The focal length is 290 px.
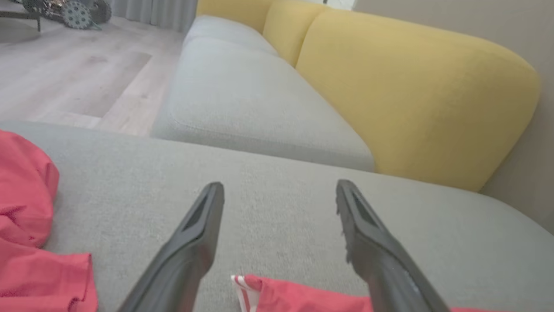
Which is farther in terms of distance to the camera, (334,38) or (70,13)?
(70,13)

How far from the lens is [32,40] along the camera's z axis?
69.06 inches

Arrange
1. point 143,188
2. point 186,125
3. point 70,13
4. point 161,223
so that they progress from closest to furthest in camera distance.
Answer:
1. point 161,223
2. point 143,188
3. point 186,125
4. point 70,13

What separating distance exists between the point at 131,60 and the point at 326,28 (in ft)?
4.491

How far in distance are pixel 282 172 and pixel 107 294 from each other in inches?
11.34

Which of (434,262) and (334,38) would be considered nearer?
(434,262)

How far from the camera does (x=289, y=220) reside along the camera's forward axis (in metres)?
0.349

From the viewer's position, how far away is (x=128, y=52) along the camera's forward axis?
2.079m

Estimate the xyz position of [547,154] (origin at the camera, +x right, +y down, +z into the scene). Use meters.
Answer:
(0.683, -0.005, 0.695)

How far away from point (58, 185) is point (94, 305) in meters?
0.173

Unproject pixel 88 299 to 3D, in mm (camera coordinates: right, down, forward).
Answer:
(-139, 106, 204)

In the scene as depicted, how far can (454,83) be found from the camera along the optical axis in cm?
65.6

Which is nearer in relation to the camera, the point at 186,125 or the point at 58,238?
the point at 58,238

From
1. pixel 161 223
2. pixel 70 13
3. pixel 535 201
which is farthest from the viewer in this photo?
pixel 70 13

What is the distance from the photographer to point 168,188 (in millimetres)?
343

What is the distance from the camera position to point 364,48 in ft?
3.313

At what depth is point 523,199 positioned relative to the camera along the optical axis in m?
0.729

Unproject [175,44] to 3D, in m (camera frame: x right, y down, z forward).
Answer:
(-0.948, -1.043, 2.706)

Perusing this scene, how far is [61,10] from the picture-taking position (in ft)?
7.142

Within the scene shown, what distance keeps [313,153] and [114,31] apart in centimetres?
262.6

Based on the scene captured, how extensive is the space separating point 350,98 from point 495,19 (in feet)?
1.677

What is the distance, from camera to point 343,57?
1.134 meters

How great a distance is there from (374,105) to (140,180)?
0.735 m
